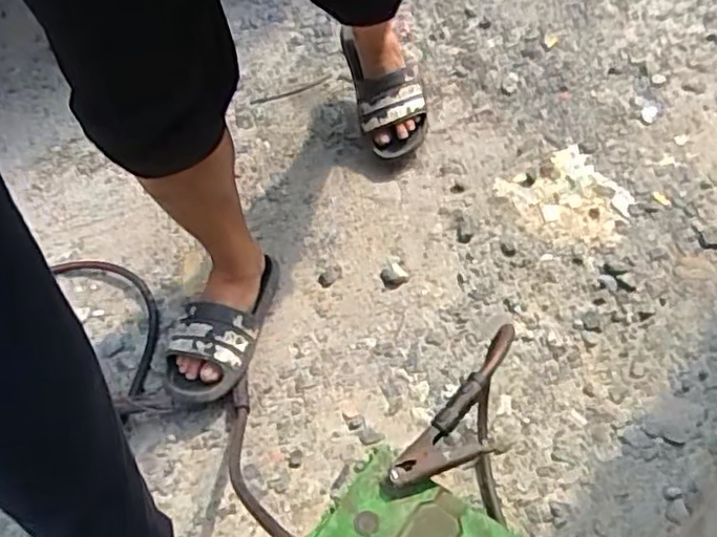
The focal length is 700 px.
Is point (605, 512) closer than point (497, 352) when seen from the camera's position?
No

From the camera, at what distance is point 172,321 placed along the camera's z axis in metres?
1.037

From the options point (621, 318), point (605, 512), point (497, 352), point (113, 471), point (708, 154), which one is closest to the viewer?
point (113, 471)

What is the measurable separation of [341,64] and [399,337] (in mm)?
587

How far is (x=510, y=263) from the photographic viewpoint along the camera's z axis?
3.393 feet

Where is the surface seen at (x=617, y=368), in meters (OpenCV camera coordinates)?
(0.343, 0.133, 0.929)

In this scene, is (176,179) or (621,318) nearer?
(176,179)

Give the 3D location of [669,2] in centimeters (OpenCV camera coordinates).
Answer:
(57.2, -49.0, 129.4)

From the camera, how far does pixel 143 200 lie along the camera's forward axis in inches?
45.80

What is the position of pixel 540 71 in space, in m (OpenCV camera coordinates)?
(0.321, -0.349, 1.242)

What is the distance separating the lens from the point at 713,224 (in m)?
1.027

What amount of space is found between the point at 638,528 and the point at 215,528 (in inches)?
19.63

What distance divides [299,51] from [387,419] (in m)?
0.772

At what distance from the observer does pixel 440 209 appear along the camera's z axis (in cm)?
110.8

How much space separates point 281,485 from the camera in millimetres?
863

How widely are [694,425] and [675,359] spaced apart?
0.295 feet

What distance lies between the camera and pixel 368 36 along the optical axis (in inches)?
43.76

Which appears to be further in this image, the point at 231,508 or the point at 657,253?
the point at 657,253

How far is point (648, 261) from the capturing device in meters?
1.011

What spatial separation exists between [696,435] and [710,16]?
795 mm

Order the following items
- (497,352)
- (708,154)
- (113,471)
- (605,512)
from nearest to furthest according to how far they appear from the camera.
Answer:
(113,471)
(497,352)
(605,512)
(708,154)

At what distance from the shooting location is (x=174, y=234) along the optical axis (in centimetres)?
112.0

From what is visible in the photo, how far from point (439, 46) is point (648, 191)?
480 millimetres
